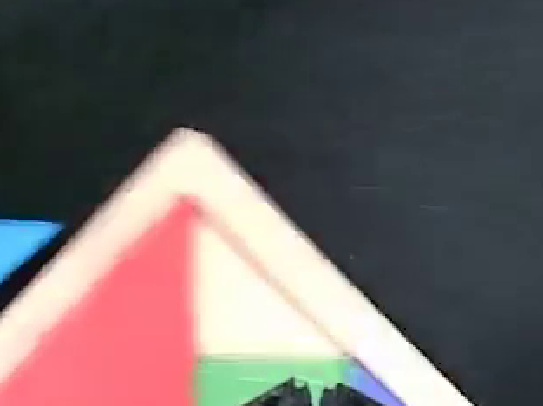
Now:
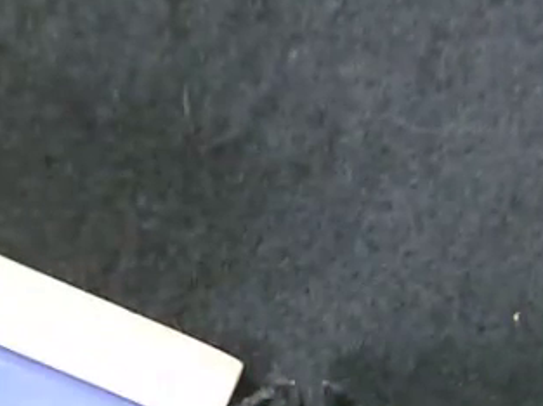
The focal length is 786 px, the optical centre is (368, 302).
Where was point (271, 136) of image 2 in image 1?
out of view
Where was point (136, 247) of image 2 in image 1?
[506, 378]
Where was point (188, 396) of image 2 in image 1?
out of view
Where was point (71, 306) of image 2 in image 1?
out of view
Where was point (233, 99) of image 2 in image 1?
out of view
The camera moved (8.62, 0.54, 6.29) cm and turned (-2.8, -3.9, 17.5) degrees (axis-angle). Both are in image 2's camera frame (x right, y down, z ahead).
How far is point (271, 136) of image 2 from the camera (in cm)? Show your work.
In image 1: out of view, so can't triangulate
Depth by eye ≈ 12.3 cm
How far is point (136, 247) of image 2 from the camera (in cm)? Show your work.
In image 1: (506, 378)
Lens distortion: small
Without the rotation = (506, 378) rotated by (2.8, 3.9, -17.5) degrees = (572, 287)
Parallax in x = 572 − 136 = 436 px
Pixels from centre = 572 − 368 = 204 px
Depth = (focal length × move right − pixels from centre × move ahead) / parallax = (786 × 8.62 − 204 × 6.29) / 436 = (6775.32 − 1283.16) / 436 = 5492.16 / 436 = 12.6 cm
